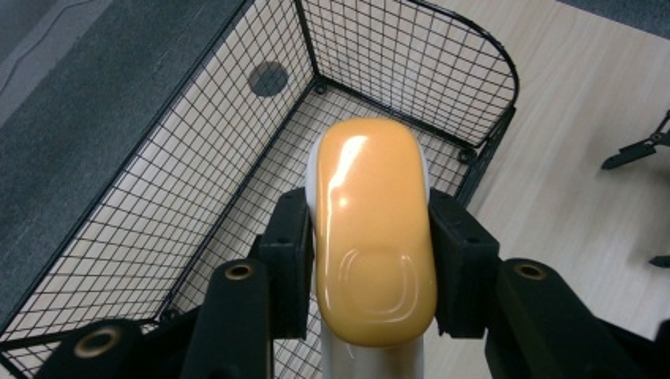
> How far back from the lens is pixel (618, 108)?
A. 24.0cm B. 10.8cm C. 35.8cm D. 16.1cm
C
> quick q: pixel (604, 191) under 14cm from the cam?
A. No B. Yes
A
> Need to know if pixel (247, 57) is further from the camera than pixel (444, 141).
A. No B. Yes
B
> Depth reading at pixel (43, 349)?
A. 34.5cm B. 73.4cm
A
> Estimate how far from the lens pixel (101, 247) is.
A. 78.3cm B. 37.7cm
B
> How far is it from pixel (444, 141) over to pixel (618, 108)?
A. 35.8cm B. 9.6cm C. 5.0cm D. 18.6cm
D
